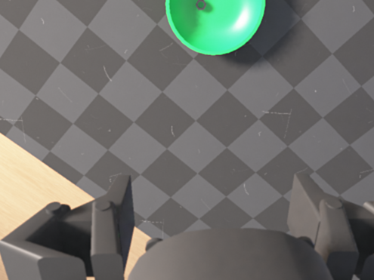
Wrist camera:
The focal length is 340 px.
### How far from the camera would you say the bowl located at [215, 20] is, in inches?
14.0 inches

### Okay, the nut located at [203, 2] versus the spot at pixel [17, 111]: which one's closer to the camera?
the nut located at [203, 2]

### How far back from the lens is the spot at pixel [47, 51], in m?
0.380 metres

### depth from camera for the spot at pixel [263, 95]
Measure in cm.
39.4 centimetres

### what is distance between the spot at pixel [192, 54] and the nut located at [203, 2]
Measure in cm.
5.7 centimetres

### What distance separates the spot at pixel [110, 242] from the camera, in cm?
9.0 centimetres

